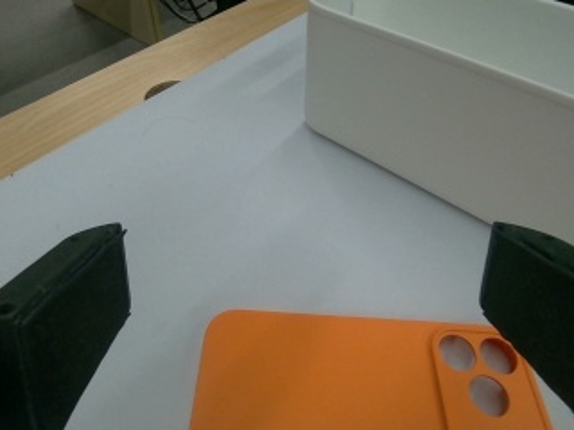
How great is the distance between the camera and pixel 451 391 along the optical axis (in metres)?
0.173

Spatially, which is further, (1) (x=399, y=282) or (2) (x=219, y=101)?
(2) (x=219, y=101)

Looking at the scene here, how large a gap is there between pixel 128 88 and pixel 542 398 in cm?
37.1

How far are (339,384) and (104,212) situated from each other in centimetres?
17.1

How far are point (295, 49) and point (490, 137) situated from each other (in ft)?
0.727

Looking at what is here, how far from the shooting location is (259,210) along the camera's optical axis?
0.247 m

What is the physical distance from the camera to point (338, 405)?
6.63 inches

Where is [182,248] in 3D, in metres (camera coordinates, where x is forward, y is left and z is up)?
(0.226, 0.062, -0.020)

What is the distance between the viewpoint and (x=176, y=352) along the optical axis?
18.9 cm

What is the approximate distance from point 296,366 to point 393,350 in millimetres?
46

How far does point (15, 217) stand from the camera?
0.232 meters

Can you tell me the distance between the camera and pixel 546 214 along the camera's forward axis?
216mm

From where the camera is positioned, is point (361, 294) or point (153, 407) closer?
point (153, 407)

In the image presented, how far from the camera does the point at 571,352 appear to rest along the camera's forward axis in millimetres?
71

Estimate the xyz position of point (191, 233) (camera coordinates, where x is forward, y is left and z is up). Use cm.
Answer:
(23.3, 5.8, -1.1)

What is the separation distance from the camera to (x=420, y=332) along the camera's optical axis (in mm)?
190

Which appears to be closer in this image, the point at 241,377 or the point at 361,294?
the point at 241,377

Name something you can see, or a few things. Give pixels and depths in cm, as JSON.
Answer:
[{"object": "orange case", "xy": [368, 371], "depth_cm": 17.8}]
